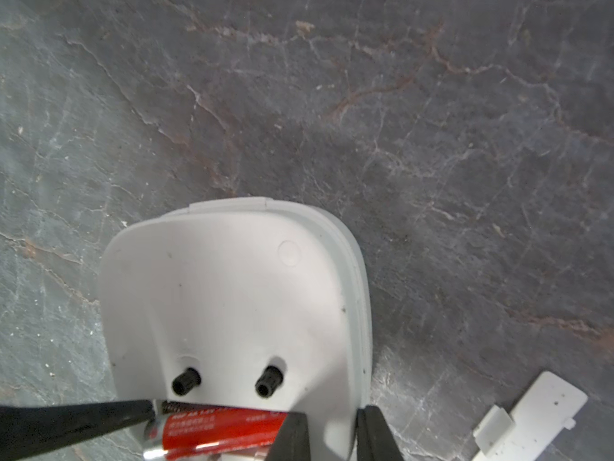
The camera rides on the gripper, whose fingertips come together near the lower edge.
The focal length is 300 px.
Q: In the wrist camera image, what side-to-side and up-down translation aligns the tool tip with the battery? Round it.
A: left by 4 centimeters, up by 0 centimeters
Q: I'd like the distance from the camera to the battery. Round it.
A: 9 centimeters
